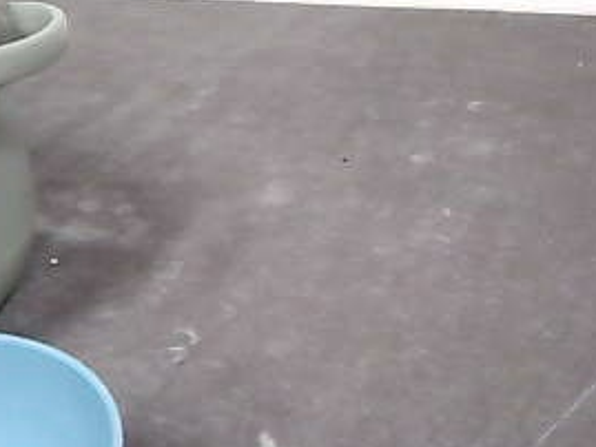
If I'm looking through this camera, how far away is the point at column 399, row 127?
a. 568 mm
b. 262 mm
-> a. 568 mm
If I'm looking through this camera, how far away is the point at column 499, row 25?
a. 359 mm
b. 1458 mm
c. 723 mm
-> c. 723 mm
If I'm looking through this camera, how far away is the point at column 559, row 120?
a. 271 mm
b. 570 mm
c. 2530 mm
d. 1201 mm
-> b. 570 mm
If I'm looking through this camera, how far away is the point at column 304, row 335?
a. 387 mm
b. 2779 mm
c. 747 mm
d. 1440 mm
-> a. 387 mm
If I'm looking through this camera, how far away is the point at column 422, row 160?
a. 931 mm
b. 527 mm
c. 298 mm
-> b. 527 mm
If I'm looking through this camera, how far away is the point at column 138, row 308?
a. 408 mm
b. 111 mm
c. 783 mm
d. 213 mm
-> a. 408 mm
